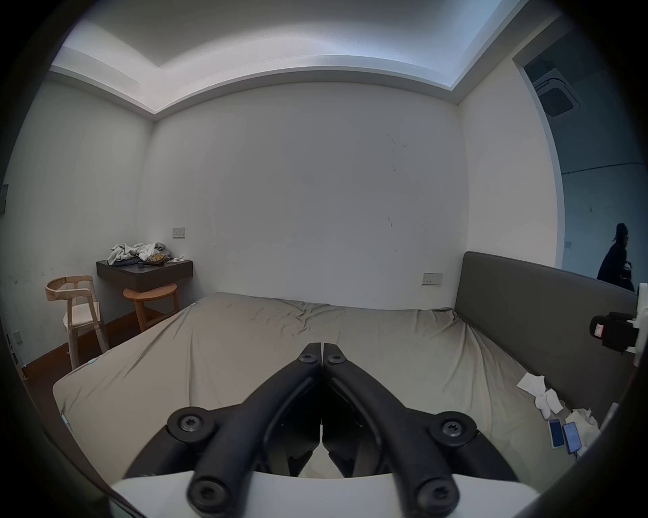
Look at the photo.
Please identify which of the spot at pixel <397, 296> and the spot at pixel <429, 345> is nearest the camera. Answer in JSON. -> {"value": "spot at pixel <429, 345>"}
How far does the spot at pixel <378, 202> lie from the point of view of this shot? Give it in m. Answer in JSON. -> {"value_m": 1.28}
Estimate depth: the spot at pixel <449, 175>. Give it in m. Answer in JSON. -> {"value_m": 1.20}
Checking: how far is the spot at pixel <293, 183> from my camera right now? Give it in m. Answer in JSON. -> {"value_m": 1.31}
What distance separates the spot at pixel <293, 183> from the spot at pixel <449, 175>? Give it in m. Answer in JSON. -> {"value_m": 1.20}
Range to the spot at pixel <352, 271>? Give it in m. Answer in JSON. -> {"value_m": 1.36}
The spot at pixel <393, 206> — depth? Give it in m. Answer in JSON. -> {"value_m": 1.28}
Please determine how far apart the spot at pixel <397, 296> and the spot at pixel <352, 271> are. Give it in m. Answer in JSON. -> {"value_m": 0.40}
